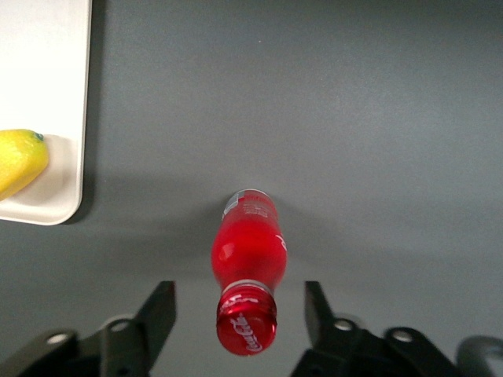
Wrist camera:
When pixel columns are numbered from the right, which object has the smaller column index, the yellow fruit located at x=23, y=148 or the bottle located at x=248, y=251?
the bottle

If the only one of the bottle located at x=248, y=251 and the yellow fruit located at x=23, y=148 left unmoved is the one nearest the lens, is the yellow fruit located at x=23, y=148 left unmoved?
no

Would a robot that believes the bottle located at x=248, y=251 is further left than the yellow fruit located at x=23, y=148 in this view be mistaken?
yes

Suppose the bottle located at x=248, y=251 and the yellow fruit located at x=23, y=148 were shifted, keeping their distances from the camera, so it looked straight through both. Which would be in front, the bottle located at x=248, y=251 or the yellow fruit located at x=23, y=148?
the bottle

